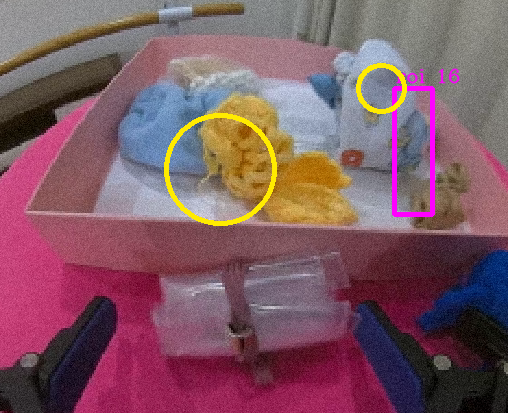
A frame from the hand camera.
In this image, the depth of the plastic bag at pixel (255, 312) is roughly 9.8 cm.
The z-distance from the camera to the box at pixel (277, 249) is 11.2 cm.
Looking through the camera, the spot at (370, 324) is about 9.3 cm away.
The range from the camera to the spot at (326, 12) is 115.1 cm.
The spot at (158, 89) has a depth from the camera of 18.2 cm.
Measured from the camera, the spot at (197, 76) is 19.9 cm away.
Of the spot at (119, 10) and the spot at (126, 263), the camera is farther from the spot at (119, 10).
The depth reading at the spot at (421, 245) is 11.5 cm.
